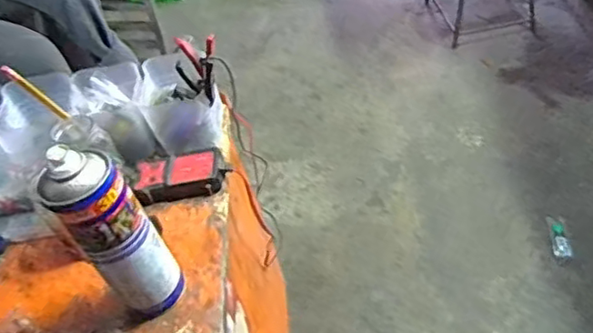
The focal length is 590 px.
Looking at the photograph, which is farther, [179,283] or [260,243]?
[260,243]

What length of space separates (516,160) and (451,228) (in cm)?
24.9

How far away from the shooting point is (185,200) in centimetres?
77.8

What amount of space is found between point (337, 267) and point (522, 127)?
0.585m

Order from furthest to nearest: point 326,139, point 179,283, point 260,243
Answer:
point 326,139 → point 260,243 → point 179,283

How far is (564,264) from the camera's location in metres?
1.122

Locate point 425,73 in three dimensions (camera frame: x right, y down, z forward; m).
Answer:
(0.358, -0.255, 1.553)

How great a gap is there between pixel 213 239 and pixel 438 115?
88.2cm

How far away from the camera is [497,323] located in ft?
3.540

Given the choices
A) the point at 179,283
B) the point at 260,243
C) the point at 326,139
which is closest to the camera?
the point at 179,283

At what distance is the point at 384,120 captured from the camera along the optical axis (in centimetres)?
148.0

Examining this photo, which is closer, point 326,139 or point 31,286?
point 31,286

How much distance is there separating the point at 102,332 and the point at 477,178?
88.9 centimetres

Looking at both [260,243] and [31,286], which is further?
[260,243]

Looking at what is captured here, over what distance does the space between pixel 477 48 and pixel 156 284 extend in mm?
1240

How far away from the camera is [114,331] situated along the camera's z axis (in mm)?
673

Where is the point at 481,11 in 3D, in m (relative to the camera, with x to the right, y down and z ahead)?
(0.583, -0.485, 1.735)

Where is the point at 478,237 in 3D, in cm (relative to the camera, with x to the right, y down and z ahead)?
(39.0, 14.9, 120.0)

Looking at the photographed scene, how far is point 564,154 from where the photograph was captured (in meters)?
1.302

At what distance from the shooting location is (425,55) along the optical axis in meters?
1.605

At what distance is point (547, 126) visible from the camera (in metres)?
1.364

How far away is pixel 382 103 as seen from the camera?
151.9cm

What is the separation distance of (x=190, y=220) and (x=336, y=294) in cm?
49.2
